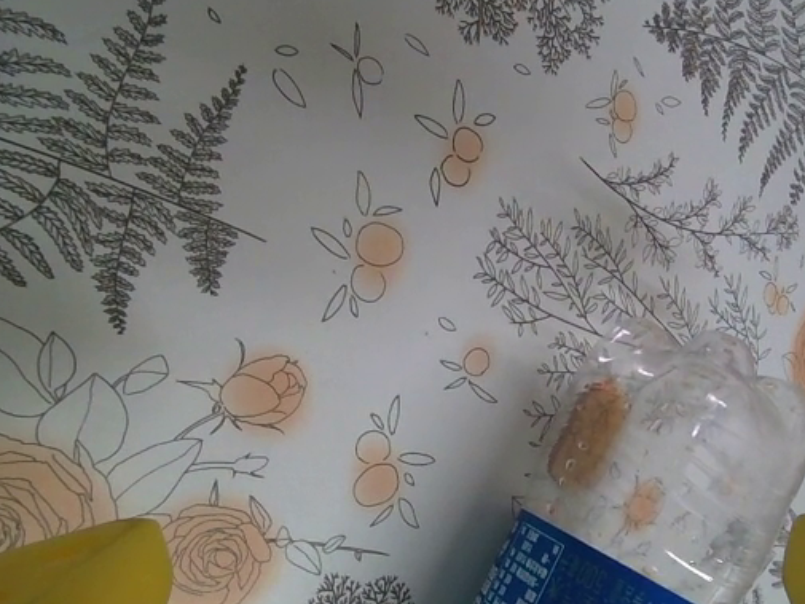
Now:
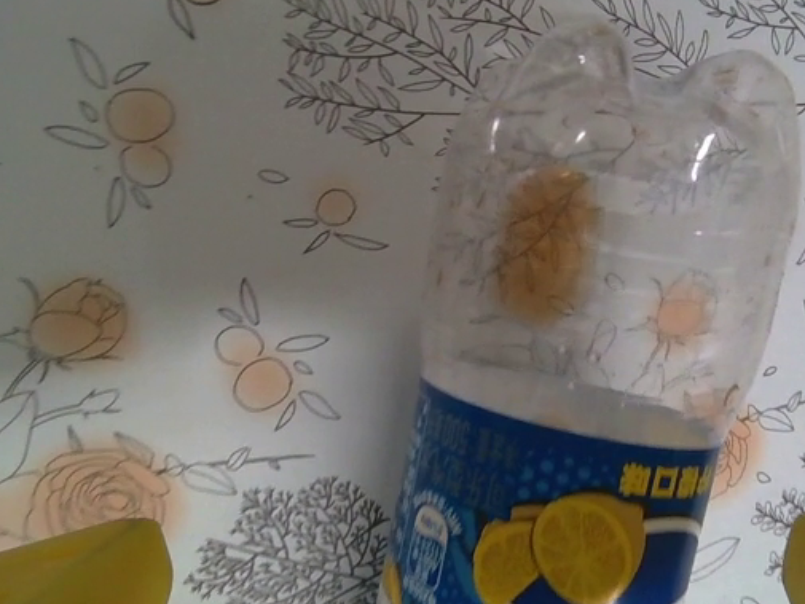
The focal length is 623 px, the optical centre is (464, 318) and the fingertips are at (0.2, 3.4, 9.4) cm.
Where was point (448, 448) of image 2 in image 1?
[583, 586]
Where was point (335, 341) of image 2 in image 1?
[438, 464]
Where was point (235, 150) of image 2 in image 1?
[430, 295]
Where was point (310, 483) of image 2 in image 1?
[376, 578]
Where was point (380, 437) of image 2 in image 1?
[438, 550]
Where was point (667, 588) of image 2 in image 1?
out of view
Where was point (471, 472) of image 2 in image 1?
out of view
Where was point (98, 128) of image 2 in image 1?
[347, 242]
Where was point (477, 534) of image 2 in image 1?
out of view
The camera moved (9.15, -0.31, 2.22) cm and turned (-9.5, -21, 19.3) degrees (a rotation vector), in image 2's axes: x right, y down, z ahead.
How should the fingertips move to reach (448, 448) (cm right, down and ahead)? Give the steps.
Match in image 1: (583, 586)
Lens distortion: small
Without the rotation = (583, 586) rotated by (9.5, 21, -19.3) degrees = (913, 406)
Shift in x = 913 - 448 = 465 px
Pixels from centre = 913 - 464 = 449 px
Depth = (focal length · move right - pixels from centre · move ahead) / shift = (623 · 9.15 - 449 · 2.22) / 465 = (5700.45 - 996.78) / 465 = 4703.67 / 465 = 10.1 cm
Right of the camera = (x - centre x) · depth / focal length = (448 - 464) · 10.1 / 623 = -0.3 cm
Down from the camera = (y - centre y) · depth / focal length = (448 - 318) · 10.1 / 623 = 2.1 cm
Offset = (right, down, depth) - fingertips = (-0.3, 2.1, 10.1) - (0.2, 3.4, 9.4) = (-0.5, -1.3, 0.7) cm
If I closed now, would that point be between the fingertips? maybe
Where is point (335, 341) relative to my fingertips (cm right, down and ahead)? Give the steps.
Match in image 1: (438, 464)
Lens distortion: small
Without the rotation = (438, 464) rotated by (9.5, 21, -19.3) degrees = (703, 326)
Shift in x = 703 - 335 = 368 px
Pixels from centre = 703 - 464 = 239 px
Depth = (focal length · move right - pixels from centre · move ahead) / shift = (623 · 9.15 - 239 · 2.22) / 368 = (5700.45 - 530.58) / 368 = 5169.87 / 368 = 14.0 cm
Right of the camera = (x - centre x) · depth / focal length = (335 - 464) · 14.0 / 623 = -2.9 cm
Down from the camera = (y - centre y) · depth / focal length = (341 - 318) · 14.0 / 623 = 0.5 cm
Offset = (right, down, depth) - fingertips = (-2.9, 0.5, 14.0) - (0.2, 3.4, 9.4) = (-3.1, -2.9, 4.6) cm
If I closed now, would that point be between the fingertips? no
